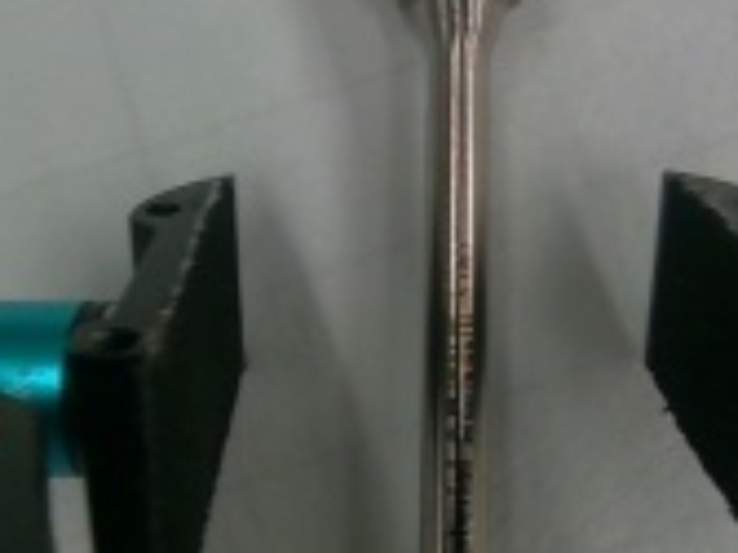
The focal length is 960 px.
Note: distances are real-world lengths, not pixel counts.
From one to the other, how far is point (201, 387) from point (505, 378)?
41mm

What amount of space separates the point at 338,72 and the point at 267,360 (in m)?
0.033

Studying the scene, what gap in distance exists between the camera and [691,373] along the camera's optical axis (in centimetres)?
8.5

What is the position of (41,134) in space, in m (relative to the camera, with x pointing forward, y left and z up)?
(0.108, 0.037, 0.016)

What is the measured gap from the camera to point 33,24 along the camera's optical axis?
10.8 cm

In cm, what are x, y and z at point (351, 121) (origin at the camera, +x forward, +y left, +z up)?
(10.8, 0.2, 1.8)

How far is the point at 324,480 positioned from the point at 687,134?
0.184 feet

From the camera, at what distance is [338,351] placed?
107 mm

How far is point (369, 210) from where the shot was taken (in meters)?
0.107

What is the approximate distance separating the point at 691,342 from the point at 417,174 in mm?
36

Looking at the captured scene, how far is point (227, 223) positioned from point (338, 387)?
1.03 inches

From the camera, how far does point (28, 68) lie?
0.108 metres

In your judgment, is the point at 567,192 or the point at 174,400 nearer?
the point at 174,400

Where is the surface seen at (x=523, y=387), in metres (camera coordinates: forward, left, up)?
(0.107, -0.017, -0.012)

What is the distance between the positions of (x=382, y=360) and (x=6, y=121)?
0.051 meters

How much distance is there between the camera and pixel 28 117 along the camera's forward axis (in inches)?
4.25

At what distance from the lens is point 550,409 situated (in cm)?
10.7

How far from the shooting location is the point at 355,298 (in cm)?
10.7

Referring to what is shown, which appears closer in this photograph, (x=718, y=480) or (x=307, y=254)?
(x=718, y=480)

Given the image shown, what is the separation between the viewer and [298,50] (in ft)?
0.354

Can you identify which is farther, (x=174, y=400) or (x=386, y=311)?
(x=386, y=311)
